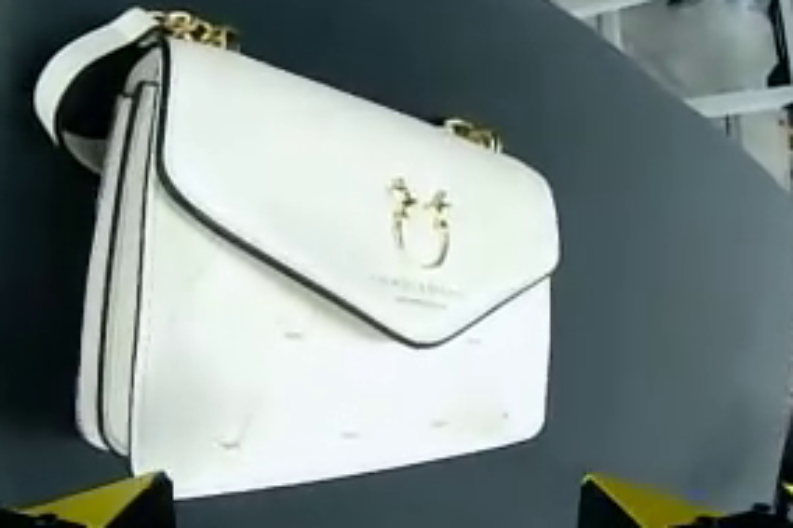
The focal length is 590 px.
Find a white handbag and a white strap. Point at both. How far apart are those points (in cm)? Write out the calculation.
White handbag: at (314, 303), depth ~ 18.1 cm
White strap: at (135, 23), depth ~ 17.2 cm
Gap across the image ~ 11.0 cm
Depth gap = 18.1 - 17.2 = 0.9 cm
Distance = sqrt(gap across the image**2 + depth gap**2) = sqrt(11.0**2 + 0.9**2) = 11.0 cm
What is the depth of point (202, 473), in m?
0.154
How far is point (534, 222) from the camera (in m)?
0.258
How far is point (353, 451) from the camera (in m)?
0.192
